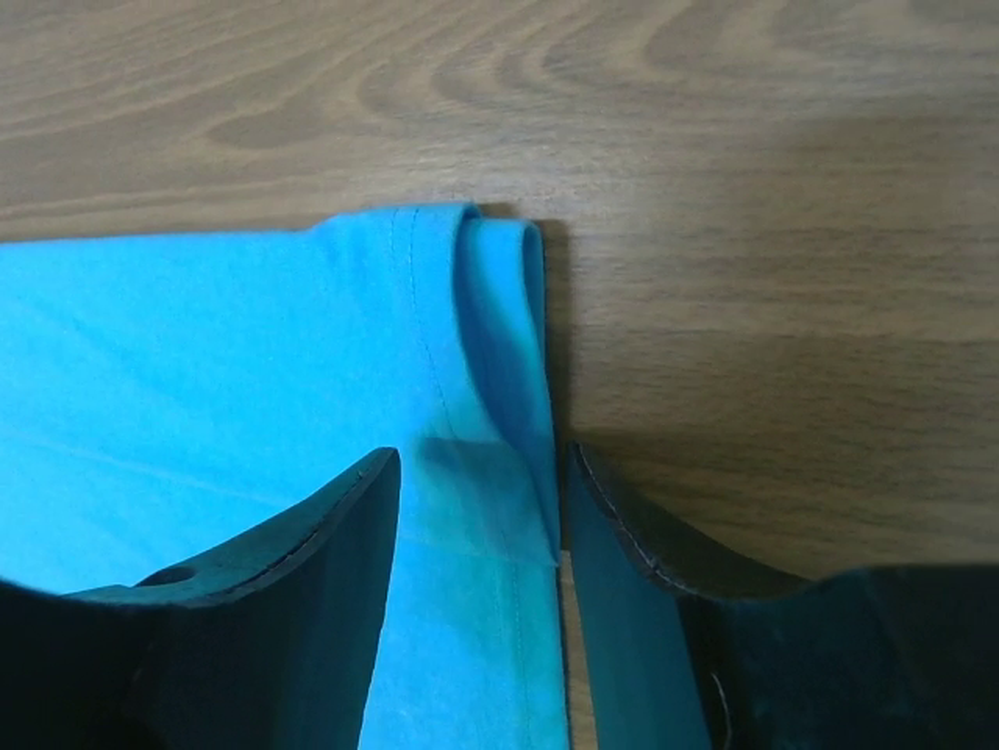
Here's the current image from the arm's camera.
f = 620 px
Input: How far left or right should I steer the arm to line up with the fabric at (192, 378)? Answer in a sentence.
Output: The arm's lateral step to align the jaws with the fabric at (192, 378) is 9.7 cm to the left.
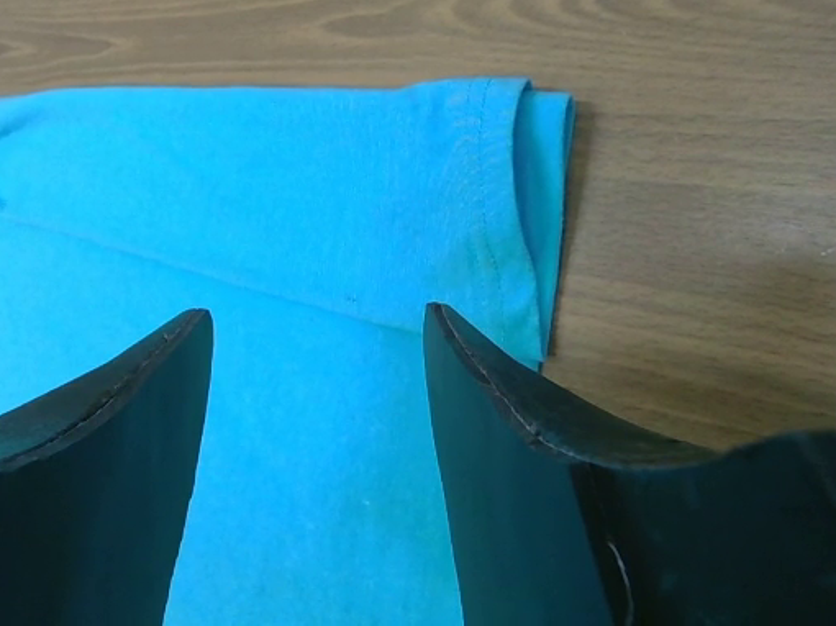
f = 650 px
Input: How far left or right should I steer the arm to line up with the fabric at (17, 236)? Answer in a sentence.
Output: The arm's lateral step to align the jaws with the fabric at (17, 236) is 18.5 cm to the left.
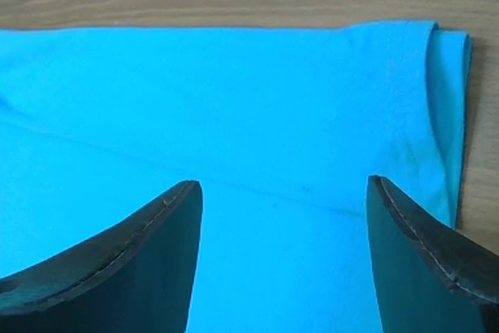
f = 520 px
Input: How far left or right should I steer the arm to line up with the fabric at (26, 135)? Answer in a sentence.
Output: The arm's lateral step to align the jaws with the fabric at (26, 135) is 20.8 cm to the left.
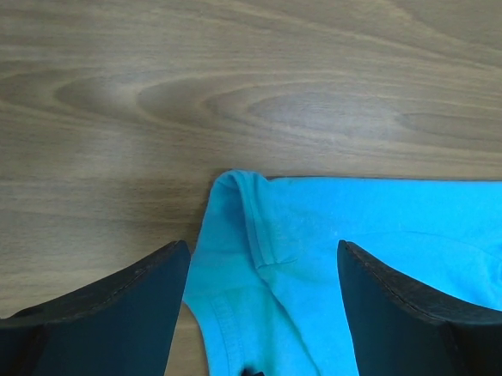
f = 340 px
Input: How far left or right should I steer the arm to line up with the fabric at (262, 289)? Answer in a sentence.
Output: The arm's lateral step to align the jaws with the fabric at (262, 289) is 0.2 cm to the left.
